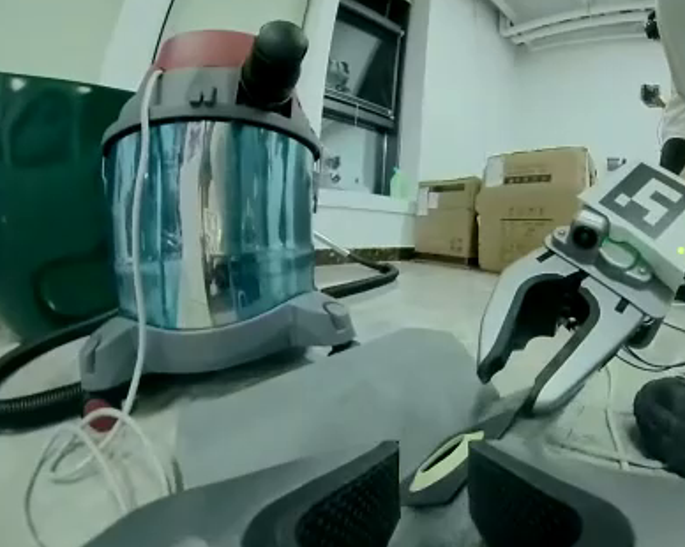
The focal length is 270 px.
the point at x=481, y=249 camera depth ... 133 centimeters.
spatial distance the point at x=341, y=126 to the point at x=255, y=270 ... 189 centimeters.
the point at x=572, y=355 → the point at x=481, y=249 length ... 138 centimeters.
larger camera distance the point at x=285, y=115 or the point at x=572, y=355 ... The point at x=285, y=115.
